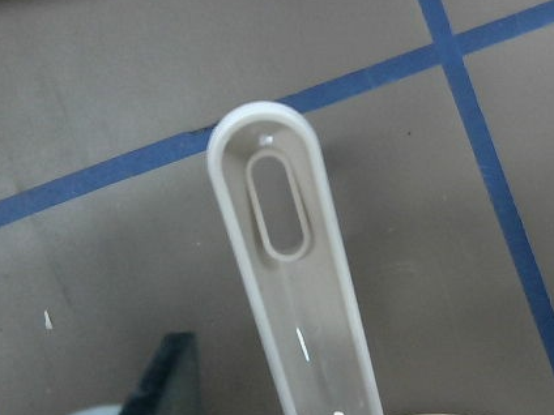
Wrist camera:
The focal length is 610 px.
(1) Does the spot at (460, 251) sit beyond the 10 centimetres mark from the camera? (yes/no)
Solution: Yes
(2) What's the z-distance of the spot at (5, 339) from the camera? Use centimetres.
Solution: About 26.7 centimetres
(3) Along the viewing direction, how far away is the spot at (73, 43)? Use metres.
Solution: About 0.262 metres
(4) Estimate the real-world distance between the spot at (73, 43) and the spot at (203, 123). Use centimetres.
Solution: About 6.2 centimetres
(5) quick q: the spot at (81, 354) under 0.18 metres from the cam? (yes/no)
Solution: No
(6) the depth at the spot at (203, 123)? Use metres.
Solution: About 0.263 metres
